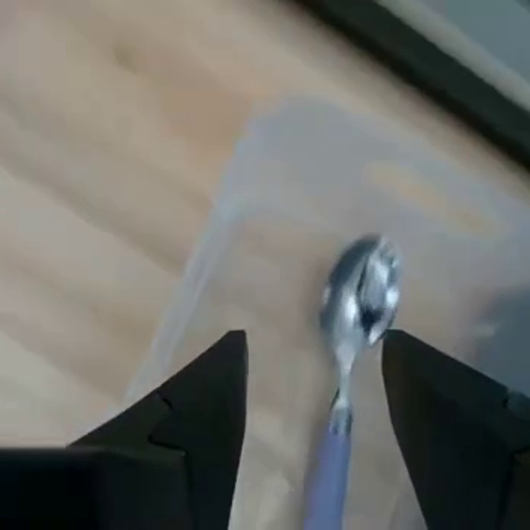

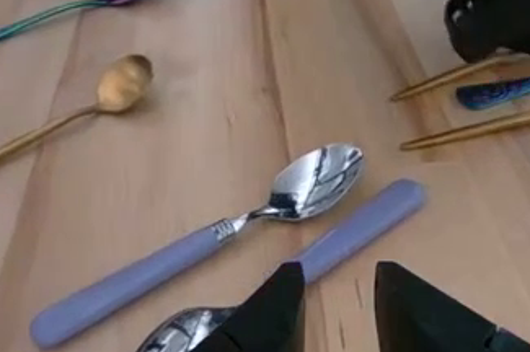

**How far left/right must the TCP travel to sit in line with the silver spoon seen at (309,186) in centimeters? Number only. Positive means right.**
-0.5

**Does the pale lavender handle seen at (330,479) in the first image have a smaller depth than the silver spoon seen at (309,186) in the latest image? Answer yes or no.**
yes

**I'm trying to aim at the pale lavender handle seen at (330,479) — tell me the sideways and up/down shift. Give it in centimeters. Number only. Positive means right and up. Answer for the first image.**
1.2, -10.4

